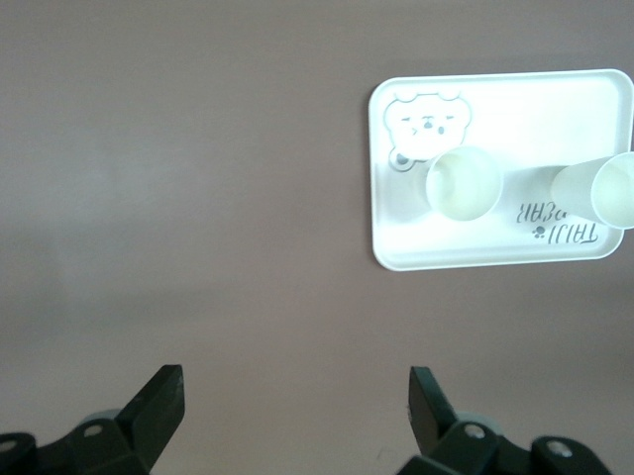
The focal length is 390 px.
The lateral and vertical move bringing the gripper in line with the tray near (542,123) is 0.271 m right and 0.176 m up.
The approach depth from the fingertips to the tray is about 0.301 m.
